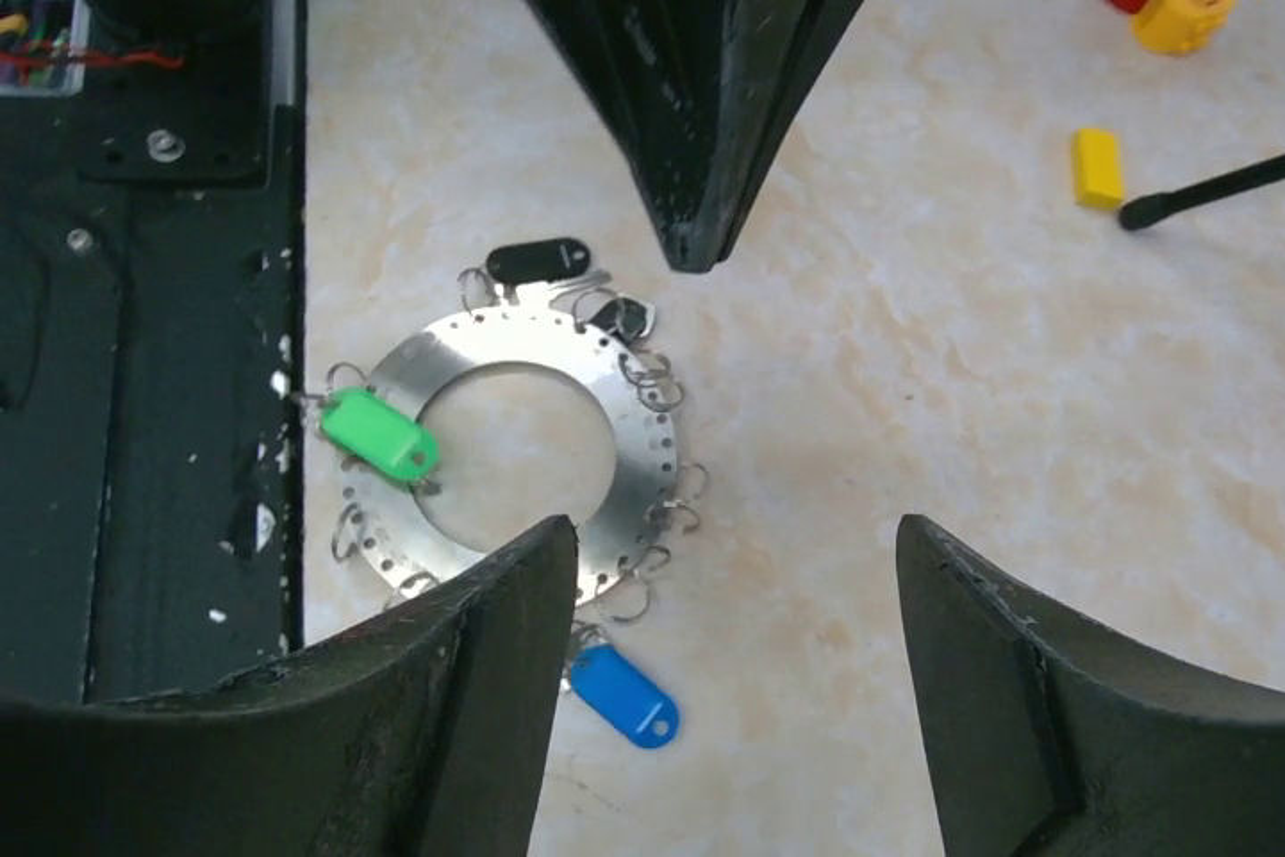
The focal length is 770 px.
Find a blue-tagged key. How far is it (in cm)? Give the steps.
Position in the image: (613, 686)
Opposite edges: (605, 717), (643, 674)
Span in the image = sqrt((643 - 605)**2 + (717 - 674)**2) = 57 px
True span ~ 2.1 cm
Distance = focal length * true span / span in the image = 770 * 2.1 / 57 = 28.4 cm
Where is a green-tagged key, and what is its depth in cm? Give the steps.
Position in the image: (364, 427)
Opposite edges: (325, 400), (432, 468)
Span in the image = sqrt((432 - 325)**2 + (468 - 400)**2) = 127 px
True span ~ 5.0 cm
Distance = focal length * true span / span in the image = 770 * 5.0 / 127 = 30.3 cm
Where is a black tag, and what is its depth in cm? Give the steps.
Position in the image: (554, 259)
Opposite edges: (486, 269), (590, 254)
Span in the image = sqrt((590 - 486)**2 + (269 - 254)**2) = 105 px
True span ~ 4.9 cm
Distance = focal length * true span / span in the image = 770 * 4.9 / 105 = 35.9 cm
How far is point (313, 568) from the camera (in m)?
0.299
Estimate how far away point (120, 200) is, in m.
0.326
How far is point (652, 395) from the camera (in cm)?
35.3
